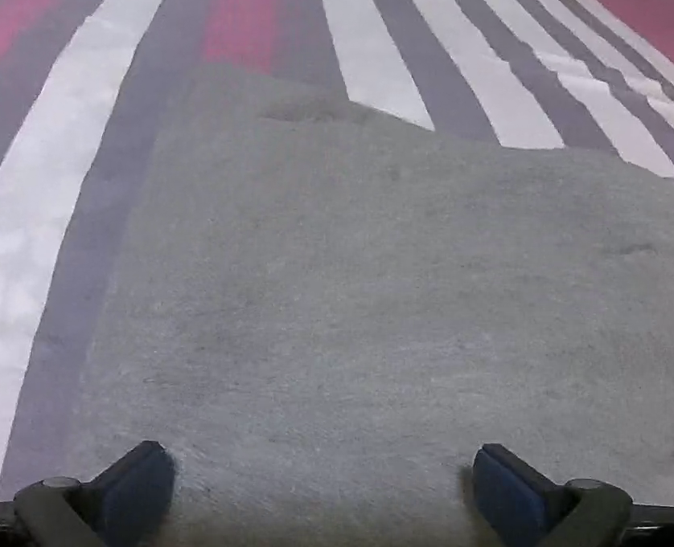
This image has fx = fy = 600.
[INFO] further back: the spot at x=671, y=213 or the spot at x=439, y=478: spot at x=671, y=213
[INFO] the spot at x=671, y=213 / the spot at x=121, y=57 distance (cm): 36
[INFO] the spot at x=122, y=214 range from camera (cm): 27
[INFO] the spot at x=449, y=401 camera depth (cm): 18
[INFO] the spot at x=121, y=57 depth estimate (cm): 38
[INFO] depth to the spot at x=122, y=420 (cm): 15
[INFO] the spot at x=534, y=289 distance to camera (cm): 22
